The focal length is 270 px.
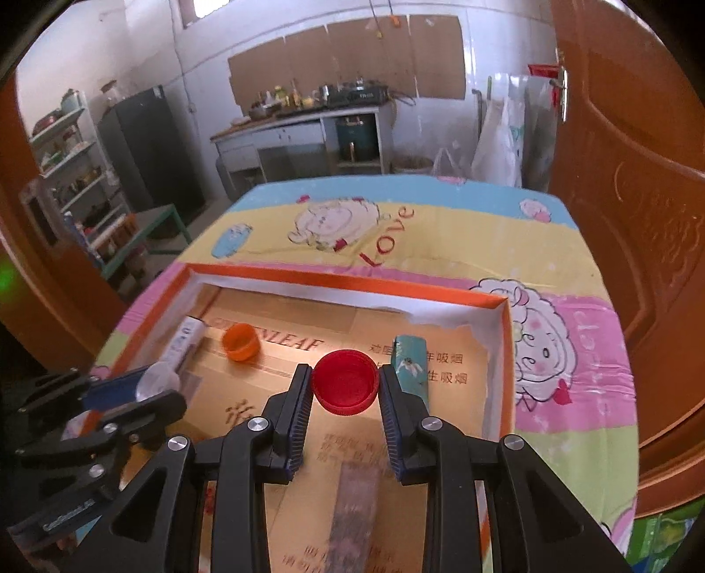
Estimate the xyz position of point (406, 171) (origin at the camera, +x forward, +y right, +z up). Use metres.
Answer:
(1.571, 0.380, 0.837)

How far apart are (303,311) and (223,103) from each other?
254.6cm

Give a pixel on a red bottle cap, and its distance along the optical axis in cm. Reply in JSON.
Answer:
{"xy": [346, 381], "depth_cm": 12.3}

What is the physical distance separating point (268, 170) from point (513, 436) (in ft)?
6.54

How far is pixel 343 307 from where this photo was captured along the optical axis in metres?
0.22

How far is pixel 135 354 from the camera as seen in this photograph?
0.645 ft

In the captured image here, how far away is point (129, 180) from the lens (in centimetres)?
165.8

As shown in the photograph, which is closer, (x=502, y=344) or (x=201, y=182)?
(x=502, y=344)

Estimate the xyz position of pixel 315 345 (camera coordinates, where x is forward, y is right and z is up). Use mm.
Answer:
(197, -24, -32)

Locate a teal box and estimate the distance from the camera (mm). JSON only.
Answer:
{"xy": [411, 366], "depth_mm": 159}

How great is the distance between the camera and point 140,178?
66.29 inches

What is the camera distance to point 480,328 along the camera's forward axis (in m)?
0.17

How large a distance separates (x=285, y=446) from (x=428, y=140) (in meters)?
2.00

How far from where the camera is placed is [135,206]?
1.86 metres

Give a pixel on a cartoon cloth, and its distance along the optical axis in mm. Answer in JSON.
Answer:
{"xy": [441, 238], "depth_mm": 267}

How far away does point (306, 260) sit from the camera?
274mm

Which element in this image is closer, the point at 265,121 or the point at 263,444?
the point at 263,444

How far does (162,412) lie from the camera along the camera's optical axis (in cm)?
11.0

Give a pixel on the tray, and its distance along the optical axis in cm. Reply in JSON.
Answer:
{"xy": [335, 280], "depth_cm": 20.2}

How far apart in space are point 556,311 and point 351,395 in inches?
7.50

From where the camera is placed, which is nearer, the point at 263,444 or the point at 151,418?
the point at 263,444
